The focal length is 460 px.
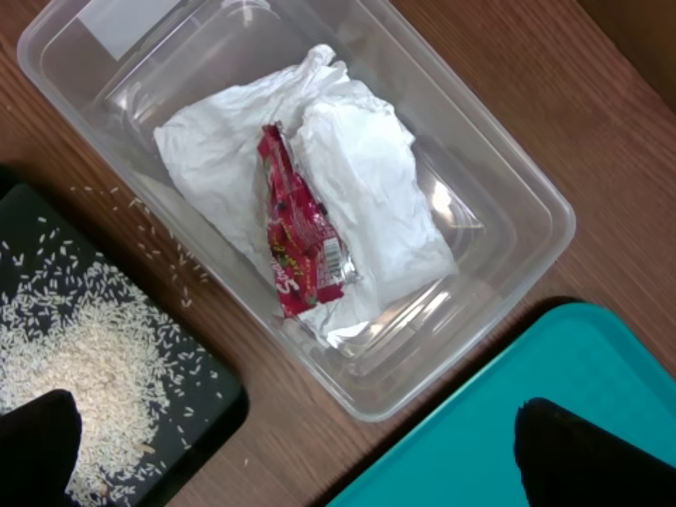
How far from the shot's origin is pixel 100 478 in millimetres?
351

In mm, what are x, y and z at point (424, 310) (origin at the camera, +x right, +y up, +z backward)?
(69, -46, -378)

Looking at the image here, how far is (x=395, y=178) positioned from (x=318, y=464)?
9.47 inches

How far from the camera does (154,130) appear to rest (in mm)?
353

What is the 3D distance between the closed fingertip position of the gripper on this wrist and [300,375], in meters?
0.289

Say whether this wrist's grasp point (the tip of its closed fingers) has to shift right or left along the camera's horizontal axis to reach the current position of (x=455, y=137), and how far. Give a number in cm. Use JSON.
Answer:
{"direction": "right", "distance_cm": 9.2}

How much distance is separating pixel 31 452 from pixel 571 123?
43.6cm

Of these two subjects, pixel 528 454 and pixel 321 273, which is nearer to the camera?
pixel 528 454

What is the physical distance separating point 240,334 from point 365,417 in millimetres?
139

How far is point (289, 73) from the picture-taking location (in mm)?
346

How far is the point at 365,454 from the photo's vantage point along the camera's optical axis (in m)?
0.382

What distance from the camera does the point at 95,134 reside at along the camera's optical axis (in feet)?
0.855

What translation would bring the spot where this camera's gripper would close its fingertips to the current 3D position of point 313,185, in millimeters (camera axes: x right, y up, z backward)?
(-10, 84, -238)

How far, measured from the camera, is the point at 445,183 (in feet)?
1.243

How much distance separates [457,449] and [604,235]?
22.1cm

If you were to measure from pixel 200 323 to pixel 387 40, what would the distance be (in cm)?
25.0

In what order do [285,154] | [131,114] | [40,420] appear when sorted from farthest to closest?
[131,114] > [285,154] > [40,420]

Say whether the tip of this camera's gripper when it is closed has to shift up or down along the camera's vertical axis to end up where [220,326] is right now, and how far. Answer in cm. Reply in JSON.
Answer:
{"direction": "down", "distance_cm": 2.5}

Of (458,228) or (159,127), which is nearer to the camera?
(159,127)

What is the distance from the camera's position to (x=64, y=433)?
86 millimetres

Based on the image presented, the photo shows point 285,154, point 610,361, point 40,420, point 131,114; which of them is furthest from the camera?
point 610,361

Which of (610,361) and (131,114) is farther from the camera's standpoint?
(610,361)

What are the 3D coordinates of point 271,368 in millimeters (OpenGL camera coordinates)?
(-55, -94, -372)

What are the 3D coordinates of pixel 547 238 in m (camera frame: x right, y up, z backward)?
(0.131, 0.009, -0.298)

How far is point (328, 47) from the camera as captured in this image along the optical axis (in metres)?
0.338

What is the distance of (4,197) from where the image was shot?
33.9cm

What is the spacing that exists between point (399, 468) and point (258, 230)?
0.228 meters
